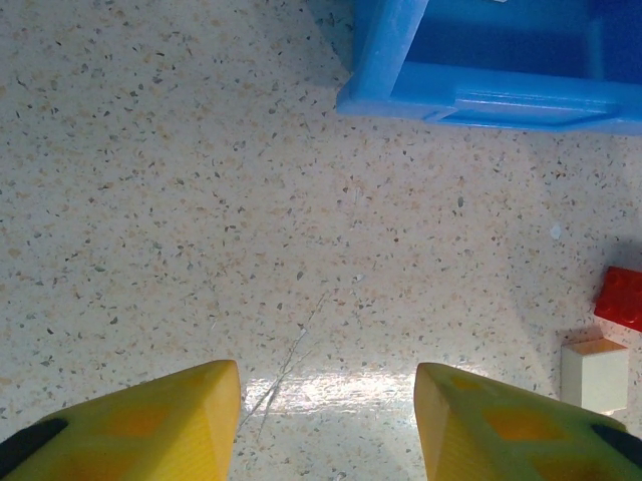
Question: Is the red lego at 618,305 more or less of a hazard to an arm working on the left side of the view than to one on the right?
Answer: less

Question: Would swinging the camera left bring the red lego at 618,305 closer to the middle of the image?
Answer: no

